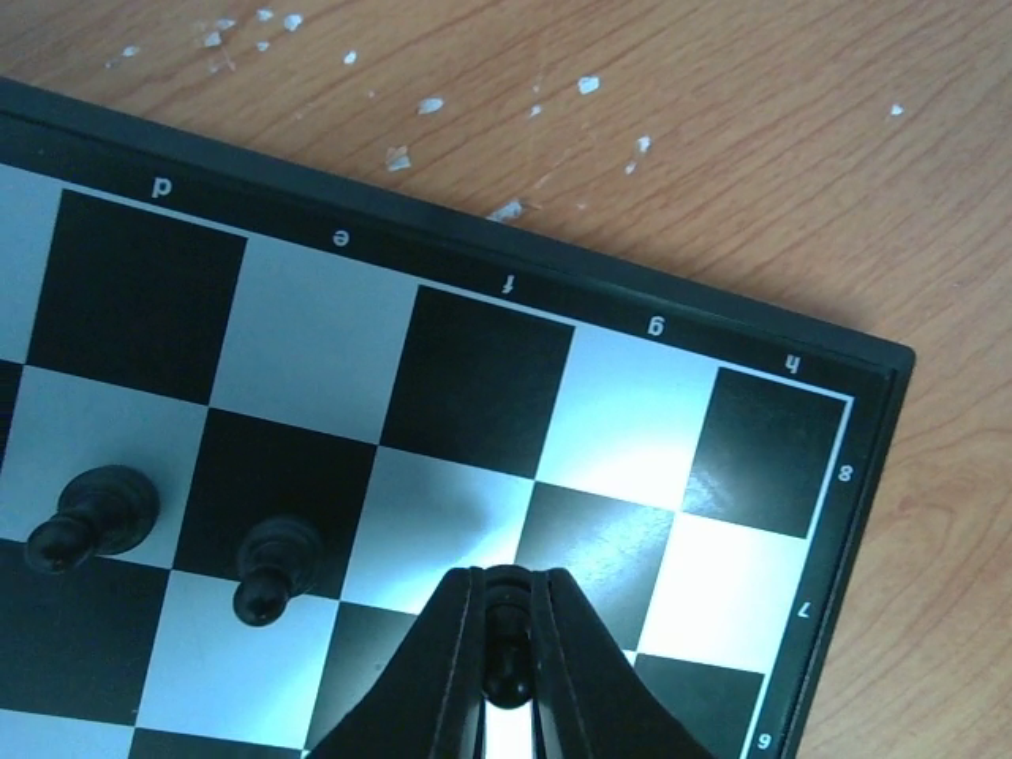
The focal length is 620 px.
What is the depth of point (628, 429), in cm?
12.5
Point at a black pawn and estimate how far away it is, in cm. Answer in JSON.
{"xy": [282, 549], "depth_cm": 10.8}
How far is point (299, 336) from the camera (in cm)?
11.4
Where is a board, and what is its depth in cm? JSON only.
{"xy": [451, 388], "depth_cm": 11.9}
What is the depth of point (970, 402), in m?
0.16
